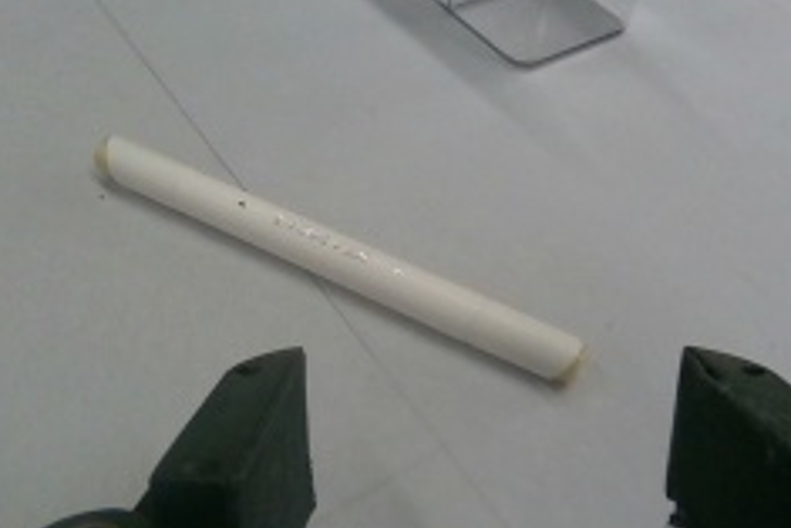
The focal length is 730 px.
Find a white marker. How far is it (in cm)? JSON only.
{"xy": [281, 233], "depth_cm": 19.3}
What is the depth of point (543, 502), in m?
0.170
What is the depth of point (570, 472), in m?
0.175
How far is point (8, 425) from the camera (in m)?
0.167
